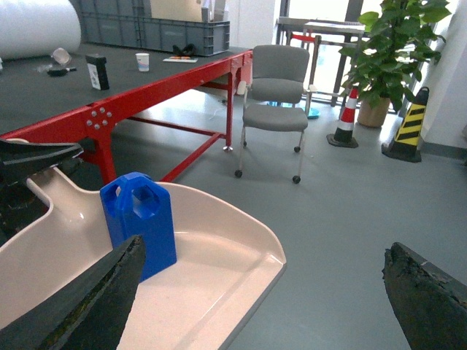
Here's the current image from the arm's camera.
[request] What about the tray at pixel column 220, row 270, within 8 cm of the jaw tips? Format: JSON
[reply] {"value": false}
